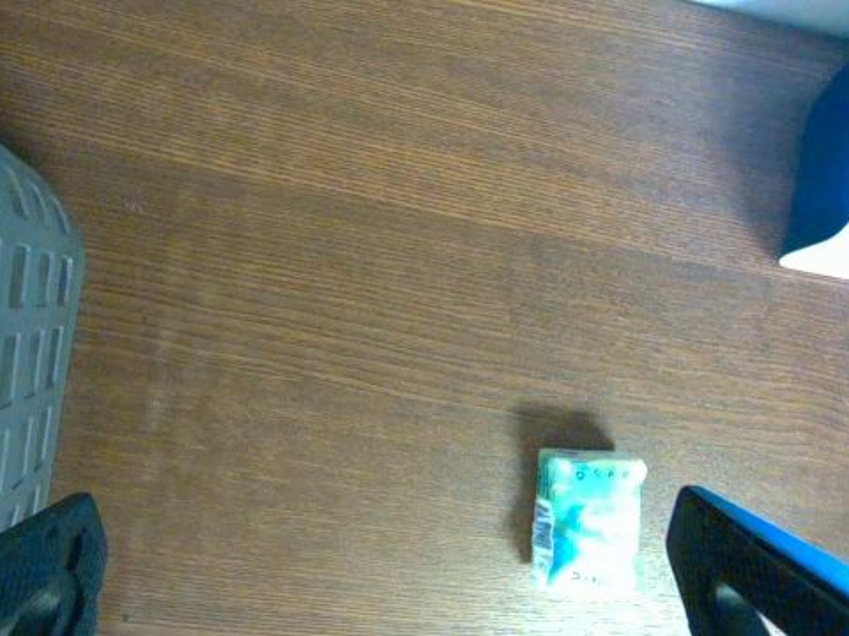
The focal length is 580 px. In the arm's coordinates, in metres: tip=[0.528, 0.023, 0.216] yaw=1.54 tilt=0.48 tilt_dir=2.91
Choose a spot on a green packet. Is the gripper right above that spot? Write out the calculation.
Green packet: pixel (588, 497)
Going straight down, the gripper lands at: (347, 383)
Offset right in the image ~ 0.126 m
Offset up in the image ~ -0.056 m
Image right, in the arm's axes = (cos(yaw), sin(yaw)) = (cos(1.54), sin(1.54)) = (0.031, 1.000)
Image up, in the arm's axes = (-sin(yaw), cos(yaw)) = (-1.000, 0.031)
Move = offset right * image right + offset up * image up = 0.126 * (0.031, 1.000) + (-0.056) * (-1.000, 0.031) = (0.060, 0.124) m
New position = tip + move = (0.528, 0.023) + (0.060, 0.124) = (0.588, 0.147) m
Length of the move = sqrt(0.060**2 + 0.124**2) = 0.138 m
Lined up (within 0.02 m)? 0.138 >= 0.02, so no
